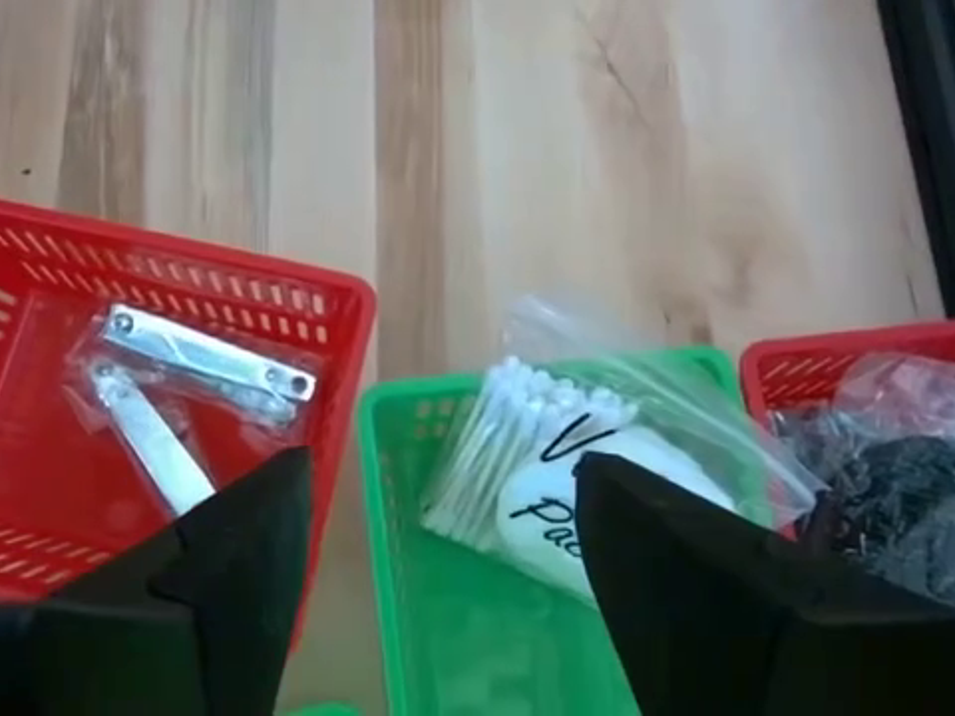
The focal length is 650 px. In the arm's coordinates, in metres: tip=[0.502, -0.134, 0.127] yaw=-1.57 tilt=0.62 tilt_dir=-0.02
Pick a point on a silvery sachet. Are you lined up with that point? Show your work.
Silvery sachet: pixel (193, 358)
Spot straight below the gripper: (406, 505)
Gap right in the image ≈ -0.078 m
Gap up in the image ≈ 0.052 m
Image right, in the arm's axes = (cos(yaw), sin(yaw)) = (cos(-1.57), sin(-1.57)) = (0.001, -1.000)
Image up, in the arm's axes = (-sin(yaw), cos(yaw)) = (1.000, 0.001)
Move = gap right × image right + gap up × image up = -0.078 × (0.001, -1.000) + 0.052 × (1.000, 0.001) = (0.052, 0.078) m
Goal = tip + move = (0.502, -0.134) + (0.052, 0.078) = (0.554, -0.056) m
Distance to move = √(0.052² + 0.078²) = 0.094 m
Lined up (within 0.02 m)? 0.094 ≥ 0.02, so no
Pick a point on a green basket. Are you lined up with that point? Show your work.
Green basket: pixel (412, 448)
Spot straight below the gripper: (406, 505)
Gap right in the image ≈ 0.001 m
Gap up in the image ≈ 0.018 m
Image right, in the arm's axes = (cos(yaw), sin(yaw)) = (cos(-1.57), sin(-1.57)) = (0.001, -1.000)
Image up, in the arm's axes = (-sin(yaw), cos(yaw)) = (1.000, 0.001)
Move = gap right × image right + gap up × image up = 0.001 × (0.001, -1.000) + 0.018 × (1.000, 0.001) = (0.018, -0.001) m
Goal = tip + move = (0.502, -0.134) + (0.018, -0.001) = (0.520, -0.135) m
Distance to move = √(0.018² + (-0.001)²) = 0.018 m
Lined up (within 0.02 m)? 0.018 < 0.02, so yes
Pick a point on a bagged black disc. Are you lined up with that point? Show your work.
Bagged black disc: pixel (910, 488)
Spot straight below the gripper: (406, 505)
Gap right in the image ≈ 0.154 m
Gap up in the image ≈ 0.004 m
Image right, in the arm's axes = (cos(yaw), sin(yaw)) = (cos(-1.57), sin(-1.57)) = (0.001, -1.000)
Image up, in the arm's axes = (-sin(yaw), cos(yaw)) = (1.000, 0.001)
Move = gap right × image right + gap up × image up = 0.154 × (0.001, -1.000) + 0.004 × (1.000, 0.001) = (0.004, -0.154) m
Goal = tip + move = (0.502, -0.134) + (0.004, -0.154) = (0.506, -0.288) m
Distance to move = √(0.004² + (-0.154)²) = 0.154 m
Lined up (within 0.02 m)? 0.154 ≥ 0.02, so no
